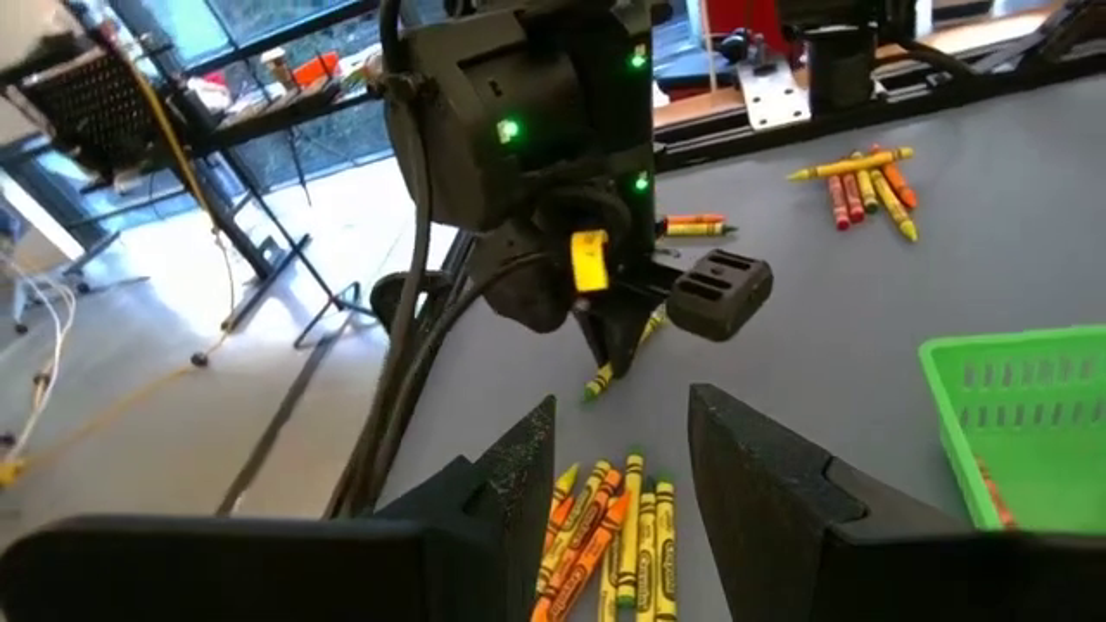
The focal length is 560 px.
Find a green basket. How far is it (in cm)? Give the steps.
Location: (1020, 380)
Opposite edges: (1012, 334), (1012, 517)
Size in pixels = 517 - 334 = 183 px
True size ~ 7.8 cm
Distance from the camera = focal length * true size / size in pixels = 560 * 7.8 / 183 = 23.9 cm
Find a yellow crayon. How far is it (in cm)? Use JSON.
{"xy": [882, 158], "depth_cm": 43.5}
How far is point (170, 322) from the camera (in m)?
2.765
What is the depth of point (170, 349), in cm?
254.0
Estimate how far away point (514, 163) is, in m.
0.218
